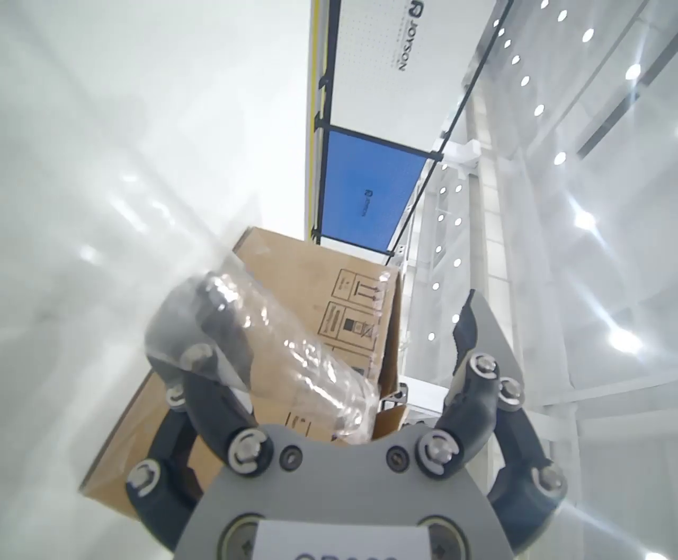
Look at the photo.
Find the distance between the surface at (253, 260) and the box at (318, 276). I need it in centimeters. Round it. 6 centimeters
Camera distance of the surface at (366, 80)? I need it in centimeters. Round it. 185 centimeters
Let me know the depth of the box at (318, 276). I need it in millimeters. 239 millimeters
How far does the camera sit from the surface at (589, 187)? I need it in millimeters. 4074 millimeters
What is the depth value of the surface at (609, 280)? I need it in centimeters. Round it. 364 centimeters
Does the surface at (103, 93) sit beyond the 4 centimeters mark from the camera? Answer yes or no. yes
